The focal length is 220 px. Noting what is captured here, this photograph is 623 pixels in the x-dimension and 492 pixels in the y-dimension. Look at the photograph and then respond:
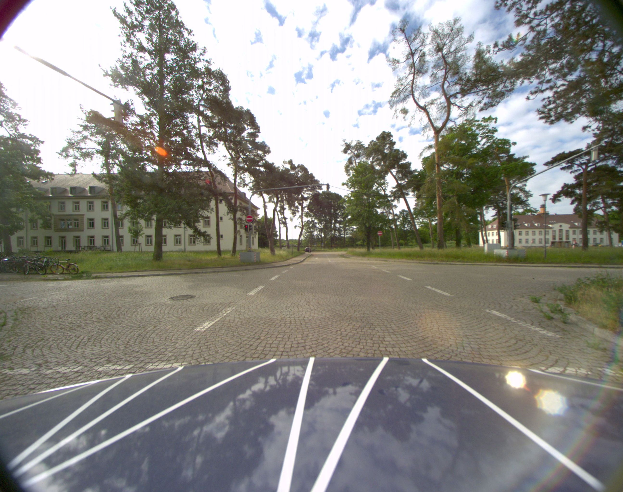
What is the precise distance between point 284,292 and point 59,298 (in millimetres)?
7866

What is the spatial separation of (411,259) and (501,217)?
50.2 meters

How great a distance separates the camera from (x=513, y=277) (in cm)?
1079

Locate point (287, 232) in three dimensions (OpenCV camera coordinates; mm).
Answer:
(-6318, -4064, 54663)

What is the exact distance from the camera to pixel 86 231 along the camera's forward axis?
1729 inches

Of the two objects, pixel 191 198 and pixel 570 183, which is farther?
pixel 570 183

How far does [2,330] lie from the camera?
4.81m

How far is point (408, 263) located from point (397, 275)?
9706 mm

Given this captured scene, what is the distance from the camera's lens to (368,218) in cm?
3099

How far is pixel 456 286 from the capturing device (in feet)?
28.2

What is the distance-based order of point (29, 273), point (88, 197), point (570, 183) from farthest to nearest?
point (88, 197), point (570, 183), point (29, 273)

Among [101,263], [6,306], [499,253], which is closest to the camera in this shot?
[6,306]

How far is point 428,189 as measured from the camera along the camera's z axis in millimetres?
23697

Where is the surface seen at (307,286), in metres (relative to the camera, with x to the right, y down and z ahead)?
(-0.20, 1.56, 8.97)

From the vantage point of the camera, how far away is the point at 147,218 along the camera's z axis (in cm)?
1392

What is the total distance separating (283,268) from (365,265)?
21.8ft

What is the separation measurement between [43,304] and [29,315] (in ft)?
4.77

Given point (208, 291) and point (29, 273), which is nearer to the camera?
point (208, 291)

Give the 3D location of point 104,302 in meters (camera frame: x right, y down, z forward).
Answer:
(-6.71, 1.73, 7.06)

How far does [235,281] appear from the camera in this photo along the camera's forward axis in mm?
10407

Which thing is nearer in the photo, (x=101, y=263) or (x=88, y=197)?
(x=101, y=263)

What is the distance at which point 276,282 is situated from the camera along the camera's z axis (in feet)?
32.4

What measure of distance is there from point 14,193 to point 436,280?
1226 inches
